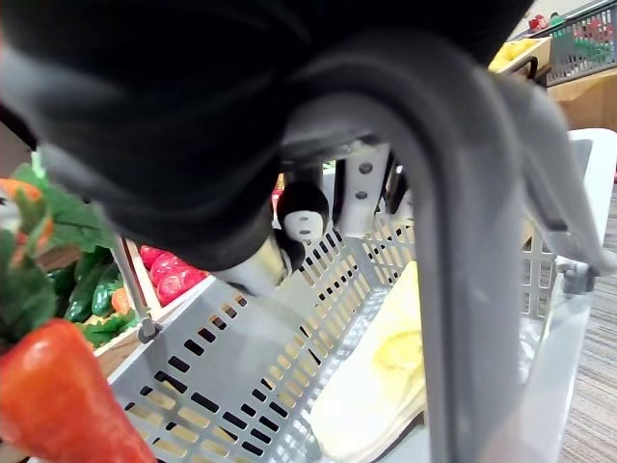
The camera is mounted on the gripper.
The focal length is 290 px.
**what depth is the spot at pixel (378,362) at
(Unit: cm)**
28.3 centimeters

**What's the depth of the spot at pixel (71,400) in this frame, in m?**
0.112 meters

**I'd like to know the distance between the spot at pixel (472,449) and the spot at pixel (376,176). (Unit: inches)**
2.9 inches

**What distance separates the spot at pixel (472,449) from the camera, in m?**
0.061 meters

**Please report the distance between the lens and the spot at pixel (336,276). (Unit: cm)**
36.8 centimeters

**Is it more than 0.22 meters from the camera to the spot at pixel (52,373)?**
no

